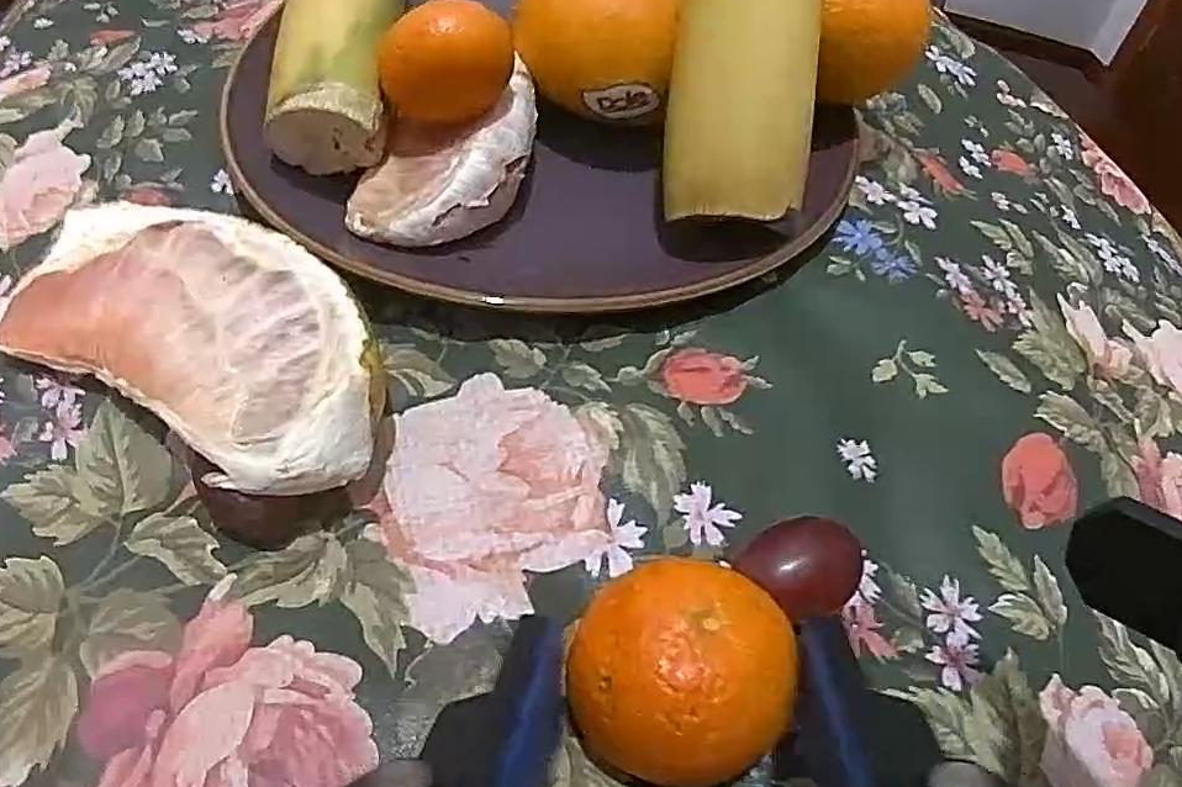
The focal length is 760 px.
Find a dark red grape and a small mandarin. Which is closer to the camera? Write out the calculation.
Dark red grape: pixel (803, 564), depth ≈ 13.5 cm
Small mandarin: pixel (684, 675), depth ≈ 10.3 cm
Compare the depths: 10.3 < 13.5
Closer to the camera: small mandarin
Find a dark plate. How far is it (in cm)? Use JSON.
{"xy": [560, 255], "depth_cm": 18.5}
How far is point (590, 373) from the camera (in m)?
0.164
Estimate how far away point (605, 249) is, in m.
0.189
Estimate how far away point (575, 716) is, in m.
0.113
